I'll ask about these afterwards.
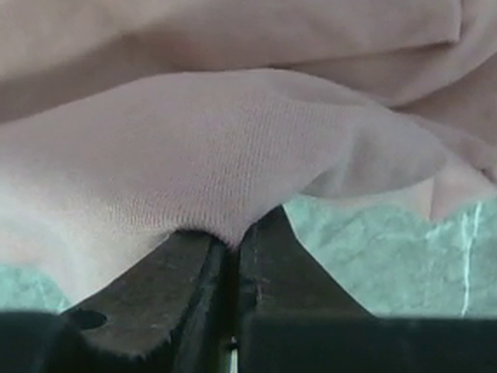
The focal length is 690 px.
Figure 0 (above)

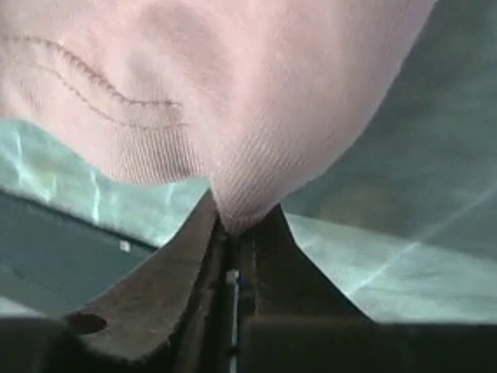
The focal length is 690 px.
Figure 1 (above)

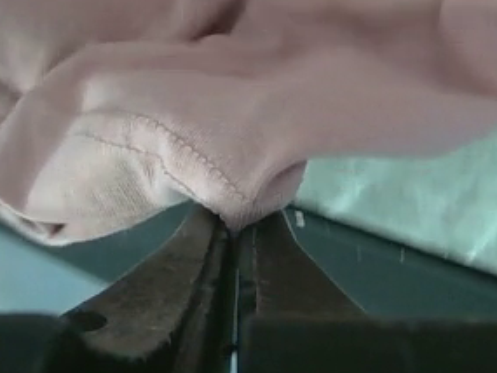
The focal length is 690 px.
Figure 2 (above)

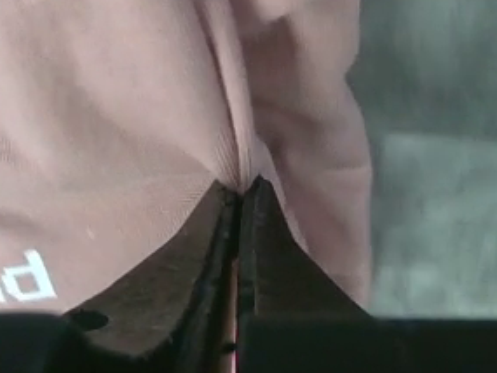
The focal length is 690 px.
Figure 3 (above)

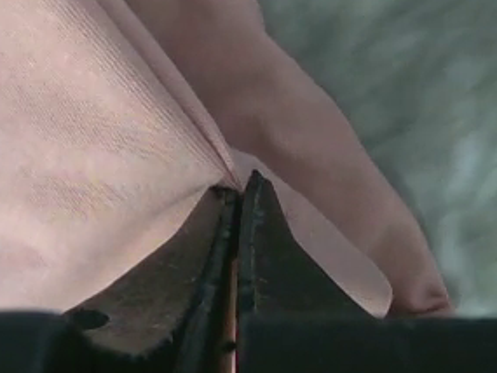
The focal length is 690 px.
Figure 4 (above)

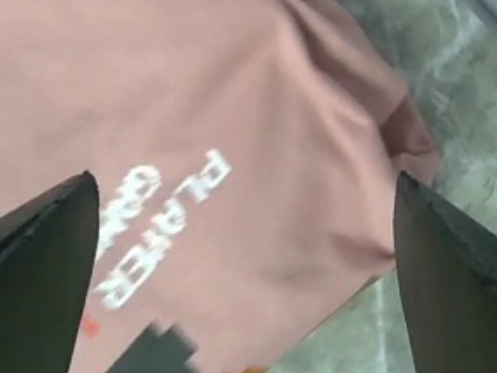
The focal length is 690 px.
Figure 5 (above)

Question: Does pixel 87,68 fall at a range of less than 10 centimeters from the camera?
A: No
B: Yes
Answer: A

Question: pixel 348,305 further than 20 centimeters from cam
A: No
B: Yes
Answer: B

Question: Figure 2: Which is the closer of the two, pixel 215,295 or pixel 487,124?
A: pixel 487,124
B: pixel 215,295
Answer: B

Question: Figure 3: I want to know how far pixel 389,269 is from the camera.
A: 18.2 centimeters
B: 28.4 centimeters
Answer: A

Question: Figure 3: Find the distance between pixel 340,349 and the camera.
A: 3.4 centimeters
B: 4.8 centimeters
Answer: A

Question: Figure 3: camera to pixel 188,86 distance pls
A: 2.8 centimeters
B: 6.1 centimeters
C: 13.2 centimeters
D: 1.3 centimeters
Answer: C

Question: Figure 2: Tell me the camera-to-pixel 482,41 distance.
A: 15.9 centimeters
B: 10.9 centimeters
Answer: A

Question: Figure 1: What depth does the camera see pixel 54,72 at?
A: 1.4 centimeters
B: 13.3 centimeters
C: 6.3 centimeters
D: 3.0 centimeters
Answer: B

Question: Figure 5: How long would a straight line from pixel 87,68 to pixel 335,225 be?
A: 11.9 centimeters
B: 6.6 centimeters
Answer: A

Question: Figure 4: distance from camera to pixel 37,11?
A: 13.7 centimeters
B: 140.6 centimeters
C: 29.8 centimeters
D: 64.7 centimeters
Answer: A

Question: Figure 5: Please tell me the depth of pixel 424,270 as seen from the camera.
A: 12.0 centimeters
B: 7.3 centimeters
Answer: A

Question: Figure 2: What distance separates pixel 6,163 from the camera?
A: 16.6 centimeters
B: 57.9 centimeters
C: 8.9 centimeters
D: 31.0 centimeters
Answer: A

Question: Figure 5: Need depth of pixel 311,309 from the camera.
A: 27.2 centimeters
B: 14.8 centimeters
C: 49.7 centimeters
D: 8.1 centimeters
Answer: A

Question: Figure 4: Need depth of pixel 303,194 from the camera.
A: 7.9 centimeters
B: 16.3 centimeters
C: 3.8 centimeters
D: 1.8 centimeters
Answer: B

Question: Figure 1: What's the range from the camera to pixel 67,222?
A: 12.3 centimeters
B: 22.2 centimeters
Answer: B

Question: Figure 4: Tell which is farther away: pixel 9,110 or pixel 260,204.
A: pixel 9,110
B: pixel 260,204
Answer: A

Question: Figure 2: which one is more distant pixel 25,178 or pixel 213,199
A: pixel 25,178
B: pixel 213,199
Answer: A

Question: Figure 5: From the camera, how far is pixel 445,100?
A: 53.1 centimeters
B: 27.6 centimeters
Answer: B

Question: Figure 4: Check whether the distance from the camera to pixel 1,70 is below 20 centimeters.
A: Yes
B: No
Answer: A

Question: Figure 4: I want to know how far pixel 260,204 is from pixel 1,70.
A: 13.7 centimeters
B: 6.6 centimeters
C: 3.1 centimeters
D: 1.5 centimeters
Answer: B

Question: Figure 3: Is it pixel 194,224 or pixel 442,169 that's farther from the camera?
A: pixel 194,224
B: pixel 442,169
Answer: B

